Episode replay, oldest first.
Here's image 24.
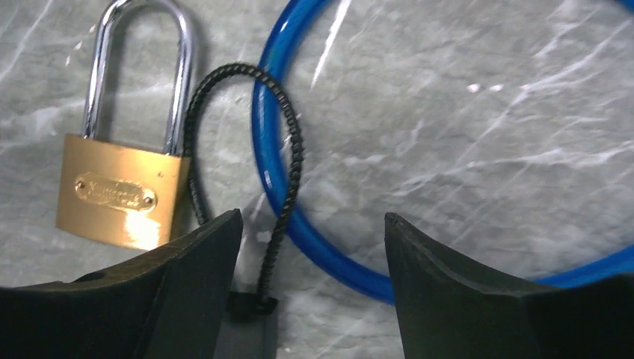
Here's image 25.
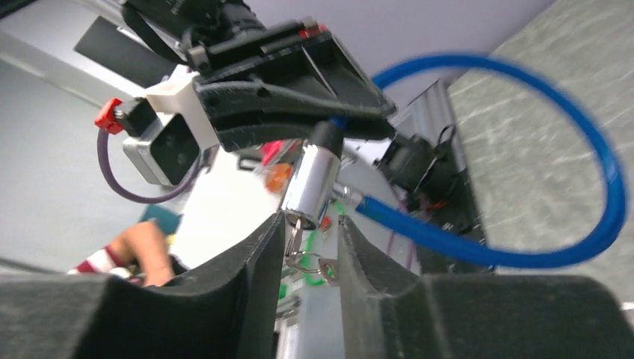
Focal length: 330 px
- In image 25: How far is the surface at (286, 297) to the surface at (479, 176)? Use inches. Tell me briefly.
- That's roughly 22.6 in.
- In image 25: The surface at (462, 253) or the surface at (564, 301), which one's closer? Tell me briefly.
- The surface at (564, 301).
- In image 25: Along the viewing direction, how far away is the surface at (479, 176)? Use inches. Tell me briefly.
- About 21.2 in from the camera.
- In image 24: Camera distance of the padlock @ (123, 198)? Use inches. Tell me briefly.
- It's roughly 5.7 in from the lens.
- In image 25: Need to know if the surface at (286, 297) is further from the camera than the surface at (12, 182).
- no
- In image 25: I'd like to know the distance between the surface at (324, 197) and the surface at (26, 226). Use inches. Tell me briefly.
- The distance is about 119.0 in.
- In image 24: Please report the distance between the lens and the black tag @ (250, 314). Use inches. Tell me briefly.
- Looks like 5.8 in.
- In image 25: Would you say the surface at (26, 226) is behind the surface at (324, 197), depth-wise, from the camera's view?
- yes
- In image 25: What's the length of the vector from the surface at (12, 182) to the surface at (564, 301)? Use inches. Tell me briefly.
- I get 128.0 in.
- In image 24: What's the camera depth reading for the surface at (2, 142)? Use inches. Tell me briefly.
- Estimated at 6.2 in.
